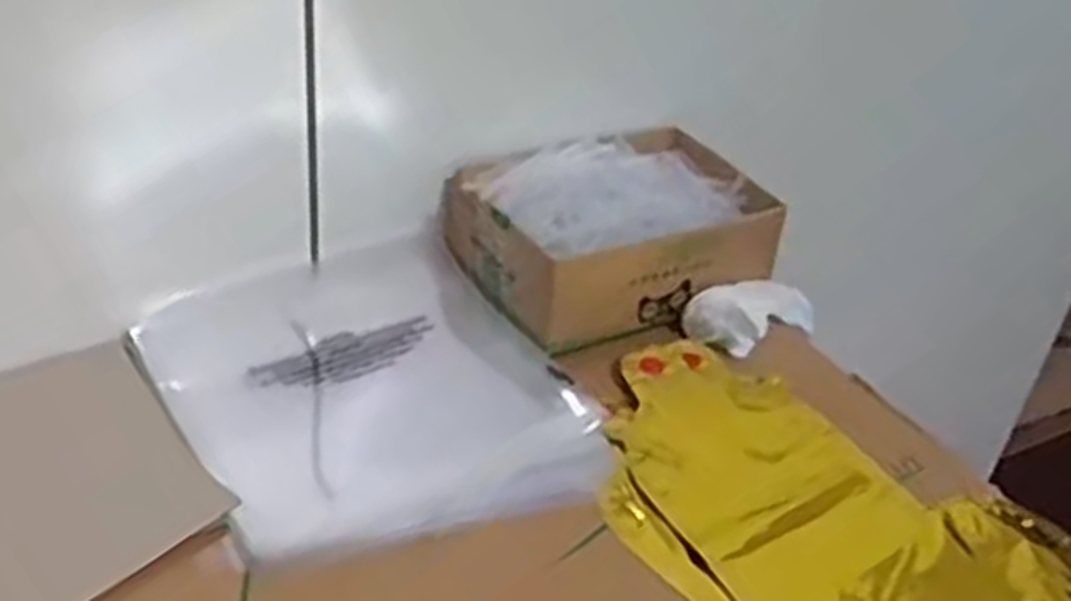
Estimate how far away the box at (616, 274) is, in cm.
77.7
